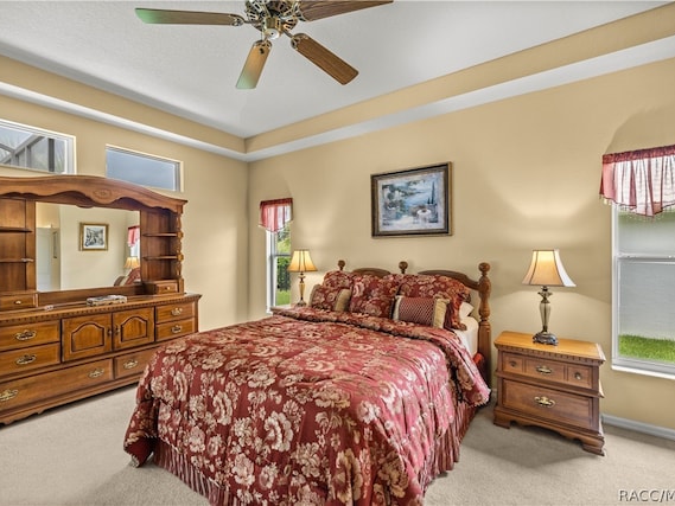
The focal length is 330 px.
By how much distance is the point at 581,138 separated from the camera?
274 cm

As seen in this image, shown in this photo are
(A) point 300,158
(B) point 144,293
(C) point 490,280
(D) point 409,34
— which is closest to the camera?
(D) point 409,34

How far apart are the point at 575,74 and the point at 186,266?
4.59 meters

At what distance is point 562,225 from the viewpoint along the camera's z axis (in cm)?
282

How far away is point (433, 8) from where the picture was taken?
2.24 m

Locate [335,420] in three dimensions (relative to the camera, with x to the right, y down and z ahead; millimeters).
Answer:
(-11, 723, 1406)

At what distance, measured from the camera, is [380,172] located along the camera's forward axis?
3849 mm

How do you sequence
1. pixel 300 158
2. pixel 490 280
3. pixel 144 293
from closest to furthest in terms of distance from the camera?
pixel 490 280 → pixel 144 293 → pixel 300 158

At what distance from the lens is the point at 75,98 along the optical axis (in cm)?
306

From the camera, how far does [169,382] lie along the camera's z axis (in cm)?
202

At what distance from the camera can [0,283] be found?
2807 mm

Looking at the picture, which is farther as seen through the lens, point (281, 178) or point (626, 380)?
point (281, 178)

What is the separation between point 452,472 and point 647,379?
1.75 metres

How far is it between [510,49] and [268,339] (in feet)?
9.87

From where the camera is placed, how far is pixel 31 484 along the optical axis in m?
1.93

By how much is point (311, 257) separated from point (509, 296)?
242cm

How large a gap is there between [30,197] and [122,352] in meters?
1.67

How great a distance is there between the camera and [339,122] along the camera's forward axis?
3.79m

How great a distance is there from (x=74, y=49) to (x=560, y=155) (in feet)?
13.6

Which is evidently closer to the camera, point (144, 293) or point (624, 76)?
point (624, 76)

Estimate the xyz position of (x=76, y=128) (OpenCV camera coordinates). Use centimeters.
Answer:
(-269, -128, 330)

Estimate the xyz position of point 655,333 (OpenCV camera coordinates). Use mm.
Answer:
(2455, 624, 2556)
